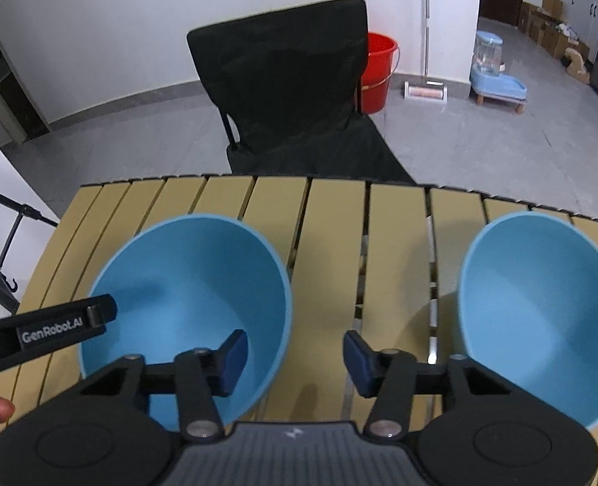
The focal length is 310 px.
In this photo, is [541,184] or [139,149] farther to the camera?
[139,149]

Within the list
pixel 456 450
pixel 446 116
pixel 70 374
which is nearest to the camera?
pixel 456 450

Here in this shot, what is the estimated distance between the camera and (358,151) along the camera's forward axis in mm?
671

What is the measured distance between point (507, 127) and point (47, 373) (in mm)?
1614

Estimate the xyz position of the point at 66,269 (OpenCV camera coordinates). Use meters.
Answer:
(-0.281, 0.027, 0.297)

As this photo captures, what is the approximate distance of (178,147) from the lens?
4.175 ft

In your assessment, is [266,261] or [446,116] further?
[446,116]

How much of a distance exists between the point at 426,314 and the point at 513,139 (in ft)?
4.149

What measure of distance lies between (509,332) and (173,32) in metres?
1.731

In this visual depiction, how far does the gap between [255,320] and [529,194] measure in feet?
3.634

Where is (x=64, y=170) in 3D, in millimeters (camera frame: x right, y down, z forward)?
(-1392, -463, 1432)

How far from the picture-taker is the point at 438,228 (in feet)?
0.853

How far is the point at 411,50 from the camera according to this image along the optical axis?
110.9 cm

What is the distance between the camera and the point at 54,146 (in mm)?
1688

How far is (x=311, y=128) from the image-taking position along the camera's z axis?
0.689 meters

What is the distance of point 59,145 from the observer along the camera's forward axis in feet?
5.426

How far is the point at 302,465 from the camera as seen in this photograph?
44 mm

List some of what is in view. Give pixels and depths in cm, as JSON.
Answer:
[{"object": "pet feeder", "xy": [496, 74], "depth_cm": 109.7}, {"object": "red bucket", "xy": [379, 70], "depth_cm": 100.9}]
